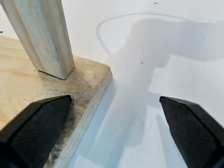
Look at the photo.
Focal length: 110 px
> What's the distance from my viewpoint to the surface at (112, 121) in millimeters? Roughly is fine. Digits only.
110
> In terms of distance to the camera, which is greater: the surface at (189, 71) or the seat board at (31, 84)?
surface at (189, 71)
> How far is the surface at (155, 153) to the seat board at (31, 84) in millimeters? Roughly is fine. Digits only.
137
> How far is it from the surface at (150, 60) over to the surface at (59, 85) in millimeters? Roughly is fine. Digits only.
123
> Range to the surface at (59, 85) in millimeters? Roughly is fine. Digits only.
106
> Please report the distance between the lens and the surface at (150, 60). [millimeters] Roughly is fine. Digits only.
153
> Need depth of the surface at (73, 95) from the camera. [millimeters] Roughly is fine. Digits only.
101
